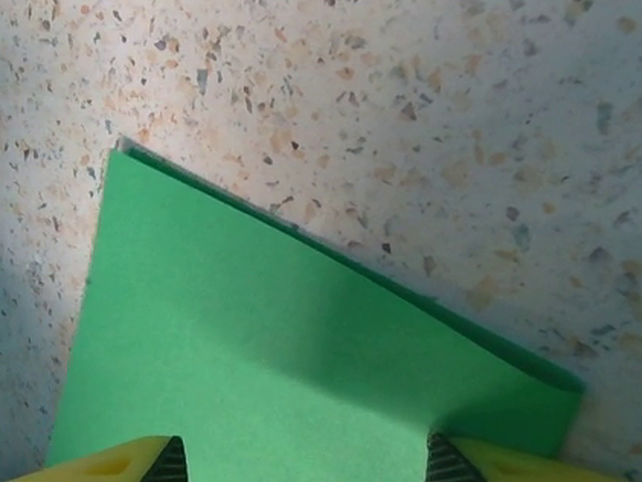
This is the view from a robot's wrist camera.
Any idea how far the surface at (28, 188) is from the surface at (633, 32), in m? Number only. 0.134
From where this photo was taken, how far away is the surface at (346, 217), in m? Number only. 0.095
Distance of the surface at (28, 188) from camera < 0.1 m? True or false? False
Which one's further back, the surface at (400, 189) or the surface at (633, 32)? surface at (400, 189)
Tell me the distance from the camera to the surface at (295, 398). In m, please. Number only. 0.107
If I'm looking through this camera, how far away is the surface at (465, 270), in m? Number only. 0.085
